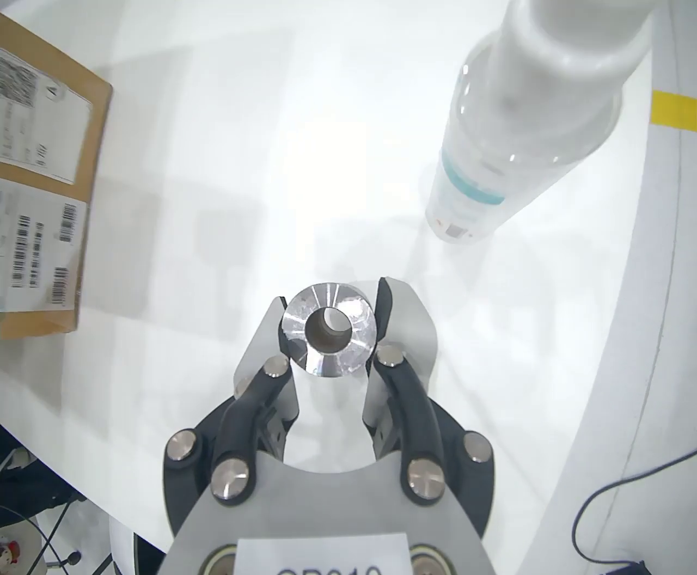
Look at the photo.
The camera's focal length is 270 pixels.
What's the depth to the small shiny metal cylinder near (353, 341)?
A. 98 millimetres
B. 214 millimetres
A
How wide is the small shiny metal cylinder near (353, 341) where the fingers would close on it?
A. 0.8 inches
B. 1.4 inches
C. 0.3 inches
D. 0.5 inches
B
